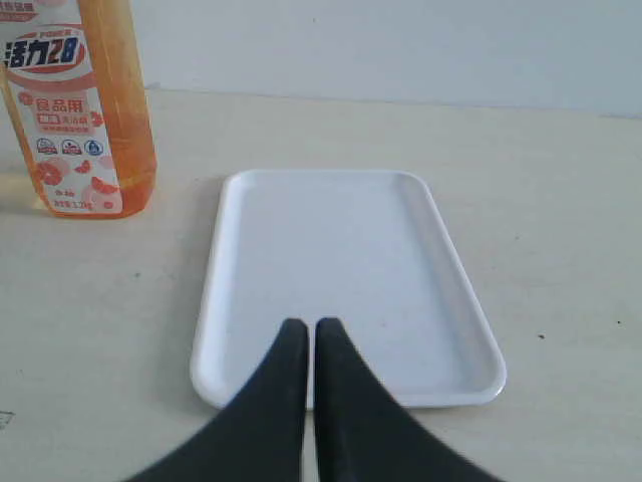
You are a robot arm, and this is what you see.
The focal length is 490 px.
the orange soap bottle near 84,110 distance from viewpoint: 37 centimeters.
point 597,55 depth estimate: 62 centimeters.
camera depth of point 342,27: 61 centimeters.
